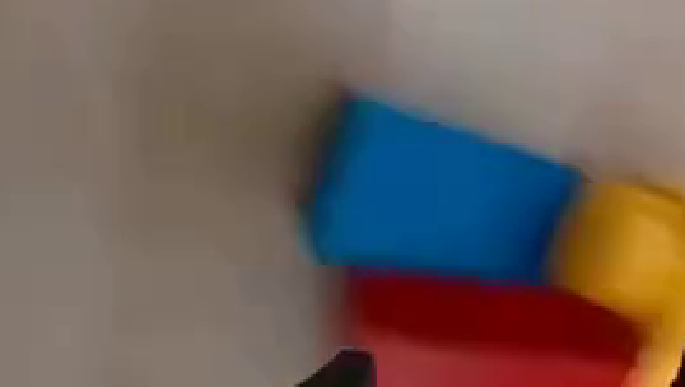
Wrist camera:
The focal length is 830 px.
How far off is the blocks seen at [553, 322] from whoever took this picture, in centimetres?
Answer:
16.1 centimetres, roughly.
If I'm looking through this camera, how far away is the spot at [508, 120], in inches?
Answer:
The camera is 7.0 inches from the spot at [508, 120].
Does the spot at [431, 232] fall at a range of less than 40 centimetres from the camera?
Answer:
yes
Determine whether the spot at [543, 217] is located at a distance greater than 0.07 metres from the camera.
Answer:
yes
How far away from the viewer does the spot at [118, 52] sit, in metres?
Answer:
Its depth is about 0.163 metres.
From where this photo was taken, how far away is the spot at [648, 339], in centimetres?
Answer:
I'd say 16.0 centimetres.
